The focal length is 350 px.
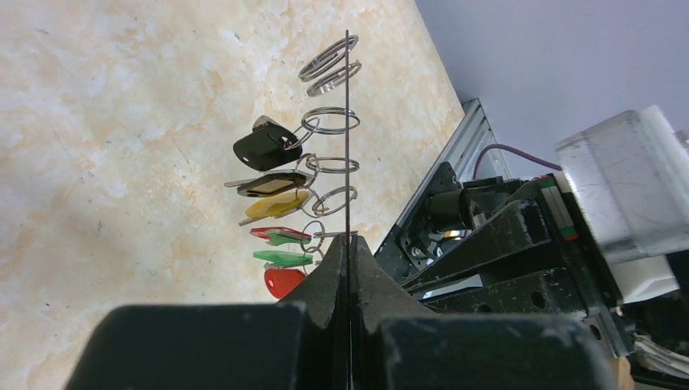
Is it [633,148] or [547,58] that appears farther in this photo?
[547,58]

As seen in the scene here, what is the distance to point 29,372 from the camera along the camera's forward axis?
0.23 metres

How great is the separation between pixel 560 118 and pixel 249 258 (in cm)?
63.3

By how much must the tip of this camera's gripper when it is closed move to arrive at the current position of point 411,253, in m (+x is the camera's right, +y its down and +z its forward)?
(0.088, 0.065, 0.355)

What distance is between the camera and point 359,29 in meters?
0.50

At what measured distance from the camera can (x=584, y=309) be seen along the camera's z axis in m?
0.14

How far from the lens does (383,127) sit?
50.7 cm

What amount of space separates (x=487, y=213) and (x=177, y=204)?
0.36 metres

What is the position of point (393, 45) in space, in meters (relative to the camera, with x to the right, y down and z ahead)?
(0.068, -0.234, 0.549)

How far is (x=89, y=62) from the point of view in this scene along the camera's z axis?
26.6 centimetres

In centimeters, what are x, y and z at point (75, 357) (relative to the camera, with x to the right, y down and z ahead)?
(-19.1, 11.3, 24.2)

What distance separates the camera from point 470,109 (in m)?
0.71

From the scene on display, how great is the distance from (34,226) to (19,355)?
0.271 ft

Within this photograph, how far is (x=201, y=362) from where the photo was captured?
0.03m

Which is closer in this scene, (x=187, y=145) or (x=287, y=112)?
(x=187, y=145)

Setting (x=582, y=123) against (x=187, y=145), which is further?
(x=582, y=123)

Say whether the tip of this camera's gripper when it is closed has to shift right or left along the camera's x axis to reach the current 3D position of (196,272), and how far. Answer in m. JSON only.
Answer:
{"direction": "left", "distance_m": 0.134}

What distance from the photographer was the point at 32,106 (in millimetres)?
240

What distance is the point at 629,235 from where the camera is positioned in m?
0.10

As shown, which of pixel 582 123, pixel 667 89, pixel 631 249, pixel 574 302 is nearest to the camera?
pixel 631 249

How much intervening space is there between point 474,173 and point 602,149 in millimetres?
602

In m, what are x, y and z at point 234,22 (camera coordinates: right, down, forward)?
(-0.119, -0.177, 0.357)

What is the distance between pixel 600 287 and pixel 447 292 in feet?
0.25

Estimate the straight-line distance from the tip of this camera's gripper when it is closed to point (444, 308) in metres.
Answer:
0.08

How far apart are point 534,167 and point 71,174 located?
79.1 centimetres

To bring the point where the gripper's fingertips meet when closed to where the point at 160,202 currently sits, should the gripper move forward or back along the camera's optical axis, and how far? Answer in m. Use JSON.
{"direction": "forward", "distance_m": 0.141}

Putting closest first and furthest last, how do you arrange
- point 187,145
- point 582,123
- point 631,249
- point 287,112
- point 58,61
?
point 631,249 < point 58,61 < point 187,145 < point 287,112 < point 582,123
